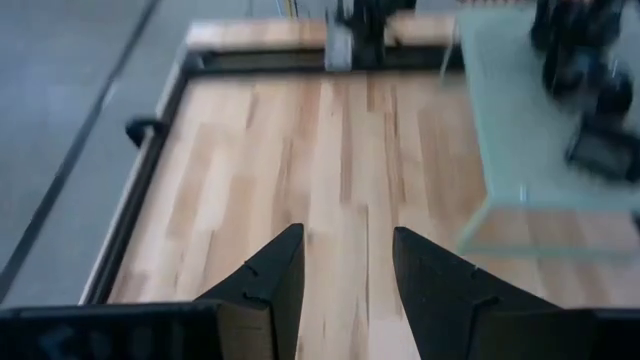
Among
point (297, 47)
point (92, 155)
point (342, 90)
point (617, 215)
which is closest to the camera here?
point (617, 215)

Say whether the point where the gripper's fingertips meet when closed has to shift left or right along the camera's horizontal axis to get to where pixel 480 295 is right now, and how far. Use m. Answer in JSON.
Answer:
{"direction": "right", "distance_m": 0.021}

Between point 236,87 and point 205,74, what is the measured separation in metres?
0.078

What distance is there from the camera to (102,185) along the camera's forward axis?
5.268 ft

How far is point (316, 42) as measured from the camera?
2.234ft

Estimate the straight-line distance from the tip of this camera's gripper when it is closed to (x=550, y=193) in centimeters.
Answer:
29.4

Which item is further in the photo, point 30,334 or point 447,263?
point 447,263

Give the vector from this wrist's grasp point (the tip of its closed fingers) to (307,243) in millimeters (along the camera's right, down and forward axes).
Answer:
(-32, 68, 358)

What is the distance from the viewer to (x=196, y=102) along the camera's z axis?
0.627 meters

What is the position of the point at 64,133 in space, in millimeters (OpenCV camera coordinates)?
(-1467, -281, 1820)

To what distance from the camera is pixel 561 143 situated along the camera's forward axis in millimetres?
341

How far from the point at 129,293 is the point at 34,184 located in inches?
67.61

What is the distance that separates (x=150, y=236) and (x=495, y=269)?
498mm

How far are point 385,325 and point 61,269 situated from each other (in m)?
1.583

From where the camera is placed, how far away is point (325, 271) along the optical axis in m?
0.444

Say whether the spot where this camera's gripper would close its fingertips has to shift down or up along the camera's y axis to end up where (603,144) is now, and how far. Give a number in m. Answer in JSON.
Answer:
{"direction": "up", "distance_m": 0.057}

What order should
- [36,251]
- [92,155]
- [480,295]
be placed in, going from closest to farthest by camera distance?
[480,295] → [36,251] → [92,155]

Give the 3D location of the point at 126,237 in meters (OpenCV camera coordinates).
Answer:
(-0.299, 0.083, 0.490)

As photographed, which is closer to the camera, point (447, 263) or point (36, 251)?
point (447, 263)

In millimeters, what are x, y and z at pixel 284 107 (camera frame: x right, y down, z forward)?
(-71, -140, 602)

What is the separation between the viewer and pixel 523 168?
32.9 cm

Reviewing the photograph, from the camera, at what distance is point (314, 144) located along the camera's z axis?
0.554 metres

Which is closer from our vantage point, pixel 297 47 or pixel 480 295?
pixel 480 295

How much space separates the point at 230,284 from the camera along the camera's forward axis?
66 millimetres

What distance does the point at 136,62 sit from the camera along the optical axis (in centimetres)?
208.5

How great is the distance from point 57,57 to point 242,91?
2.375 meters

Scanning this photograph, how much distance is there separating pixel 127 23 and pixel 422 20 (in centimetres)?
243.9
